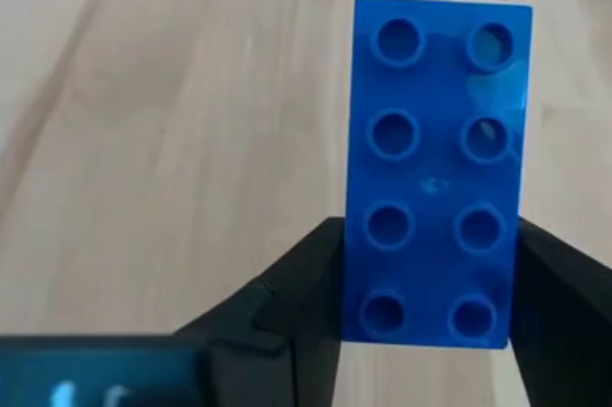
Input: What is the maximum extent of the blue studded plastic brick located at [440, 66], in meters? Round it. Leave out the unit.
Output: 0.06
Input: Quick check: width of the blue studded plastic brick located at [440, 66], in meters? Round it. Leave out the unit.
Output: 0.03
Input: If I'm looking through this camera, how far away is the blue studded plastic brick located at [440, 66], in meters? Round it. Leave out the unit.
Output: 0.09
